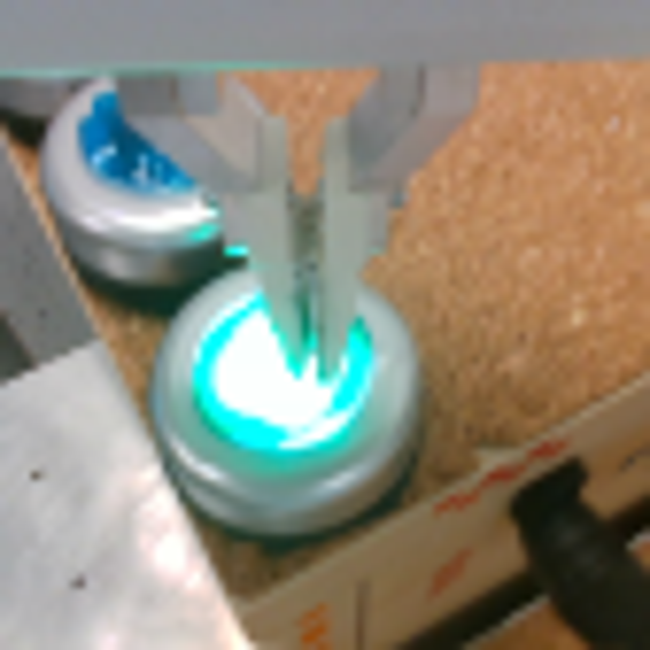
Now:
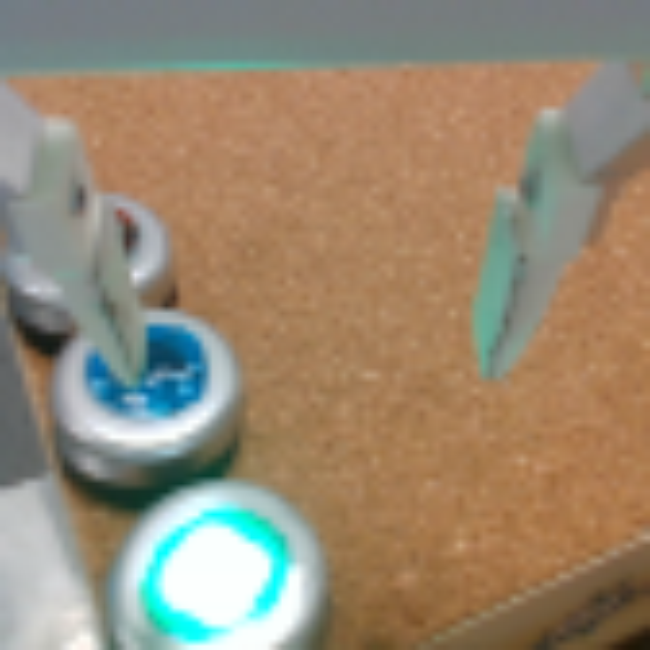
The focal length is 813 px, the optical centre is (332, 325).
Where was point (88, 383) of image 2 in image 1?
[87, 159]
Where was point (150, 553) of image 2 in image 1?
[195, 352]
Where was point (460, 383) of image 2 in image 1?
[555, 130]
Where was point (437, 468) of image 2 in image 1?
[537, 232]
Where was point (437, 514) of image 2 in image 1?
[544, 285]
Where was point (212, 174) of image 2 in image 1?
out of view
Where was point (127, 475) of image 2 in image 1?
[157, 271]
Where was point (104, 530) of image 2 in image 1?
[142, 342]
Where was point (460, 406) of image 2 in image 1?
[558, 157]
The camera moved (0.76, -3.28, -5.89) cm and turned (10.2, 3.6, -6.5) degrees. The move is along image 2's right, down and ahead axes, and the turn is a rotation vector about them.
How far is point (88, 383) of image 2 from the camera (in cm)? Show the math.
In image 1: (87, 159)
Lens distortion: small
Without the rotation = (87, 159) rotated by (-10.2, -3.6, 6.5) degrees = (49, 275)
Shift in y = 275 − 383 = -108 px
Pixels from centre = 275 − 325 = -50 px
Depth = (focal length × move down − pixels from centre × move ahead) / shift = (813 × (-3.28) − (-50) × (-5.89)) / (-108) = (-2666.64 − 294.5) / (-108) = -2961.14 / (-108) = 27.4 cm
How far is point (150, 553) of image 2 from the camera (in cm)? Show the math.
In image 1: (195, 352)
Lens distortion: small
Without the rotation = (195, 352) rotated by (-10.2, -3.6, 6.5) degrees = (128, 481)
Shift in y = 481 − 553 = -72 px
Pixels from centre = 481 − 325 = 156 px
Depth = (focal length × move down − pixels from centre × move ahead) / shift = (813 × (-3.28) − 156 × (-5.89)) / (-72) = (-2666.64 − (-918.84)) / (-72) = -1747.8 / (-72) = 24.3 cm
